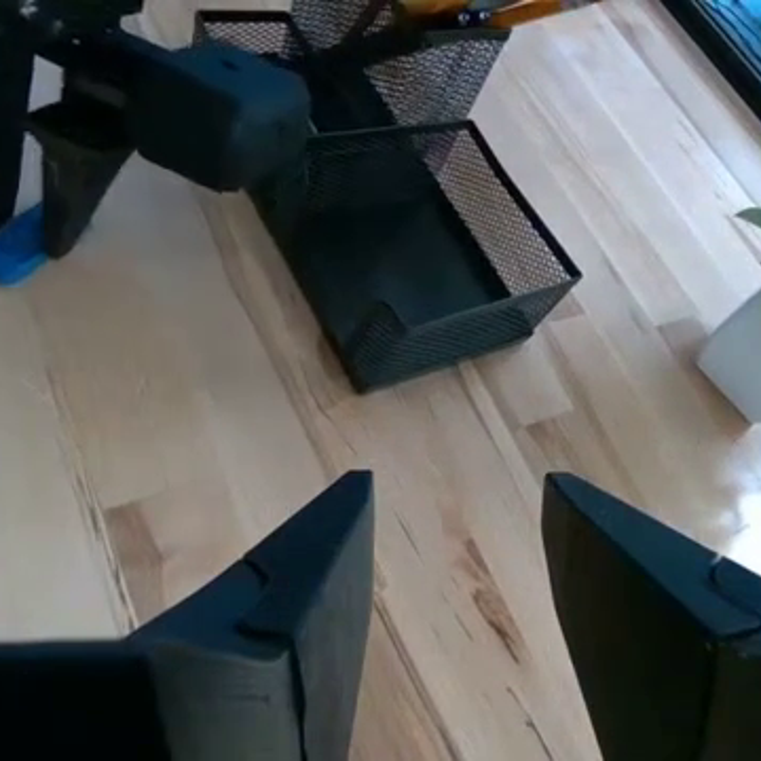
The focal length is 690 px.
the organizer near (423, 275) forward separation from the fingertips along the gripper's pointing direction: 25.3 centimetres
